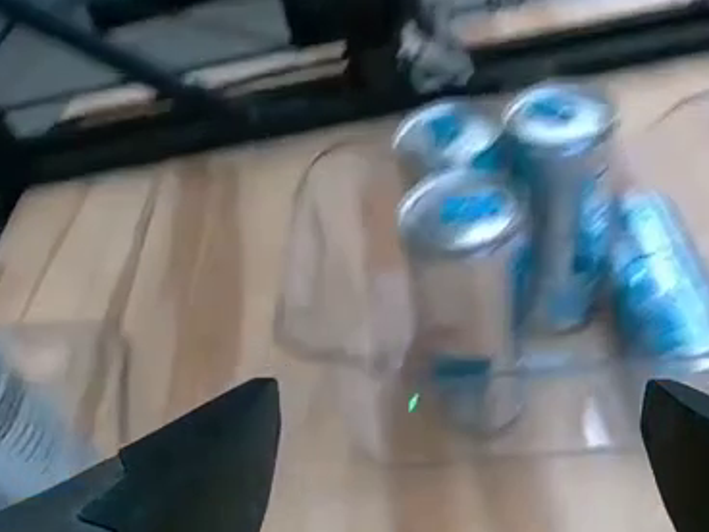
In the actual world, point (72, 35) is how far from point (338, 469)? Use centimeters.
41.5 centimeters

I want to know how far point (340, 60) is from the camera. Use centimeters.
65.1 centimeters

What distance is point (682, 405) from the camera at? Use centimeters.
8.8 centimeters

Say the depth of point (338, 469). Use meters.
0.339 meters

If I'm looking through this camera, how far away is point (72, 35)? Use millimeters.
533 millimeters

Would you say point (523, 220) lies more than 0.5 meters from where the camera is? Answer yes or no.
no

